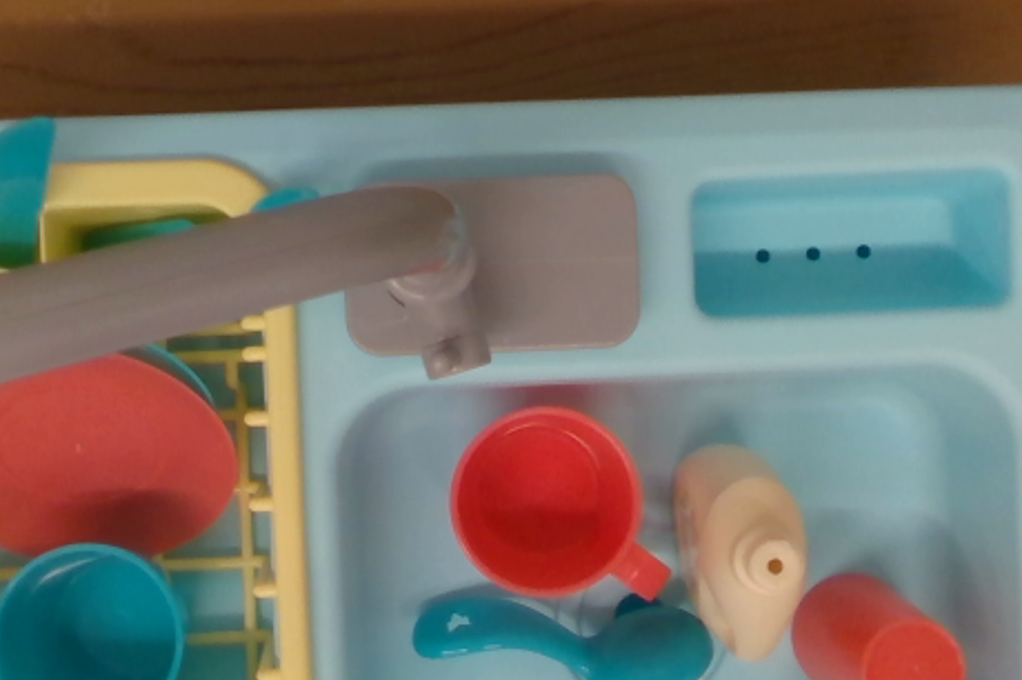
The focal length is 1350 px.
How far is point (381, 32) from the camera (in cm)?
49.9
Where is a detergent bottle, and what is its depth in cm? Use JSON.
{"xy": [740, 547], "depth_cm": 37.0}
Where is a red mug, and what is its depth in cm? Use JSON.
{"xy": [547, 501], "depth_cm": 45.7}
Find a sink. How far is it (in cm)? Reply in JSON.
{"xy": [394, 487], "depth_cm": 45.4}
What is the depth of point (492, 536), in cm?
45.2
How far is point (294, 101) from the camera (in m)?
0.499
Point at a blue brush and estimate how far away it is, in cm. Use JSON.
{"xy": [576, 643], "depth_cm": 44.1}
